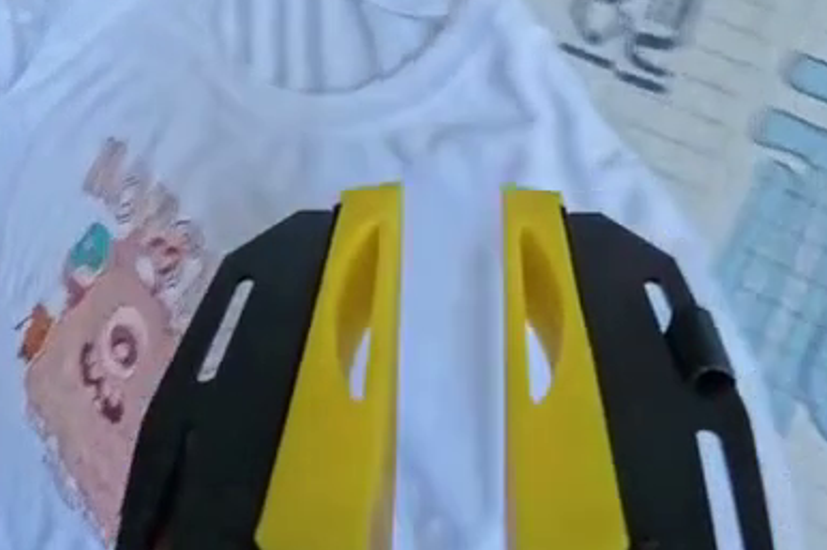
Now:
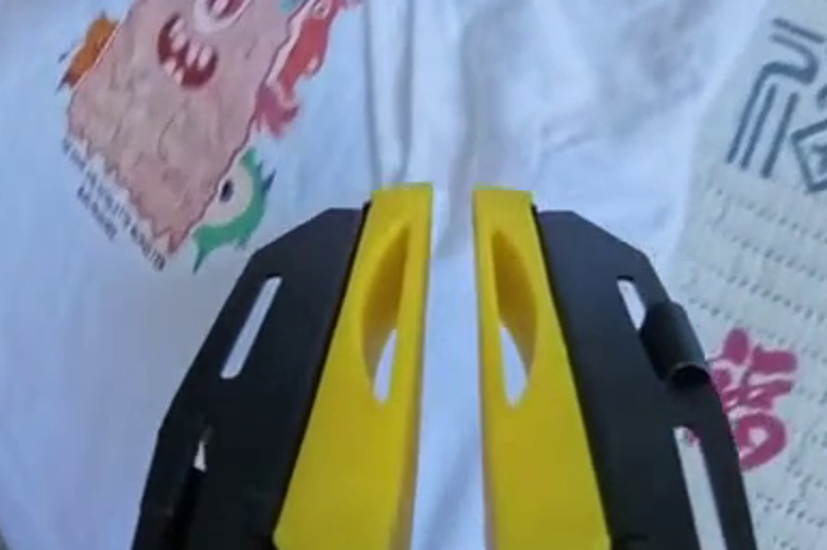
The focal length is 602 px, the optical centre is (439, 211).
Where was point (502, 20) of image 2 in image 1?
hidden
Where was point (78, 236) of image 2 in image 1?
[45, 501]
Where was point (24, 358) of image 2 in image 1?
out of view
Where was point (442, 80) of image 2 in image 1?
hidden
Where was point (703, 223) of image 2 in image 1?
out of view
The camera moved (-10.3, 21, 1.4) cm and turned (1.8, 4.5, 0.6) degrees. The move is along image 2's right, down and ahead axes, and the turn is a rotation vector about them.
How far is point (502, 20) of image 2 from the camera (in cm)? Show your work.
Same point in image 1: hidden, so can't triangulate
Estimated depth ~ 24.3 cm
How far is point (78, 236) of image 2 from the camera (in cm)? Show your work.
Same point in image 1: (45, 501)
Lens distortion: too large to triangulate
Estimated depth ~ 31.2 cm
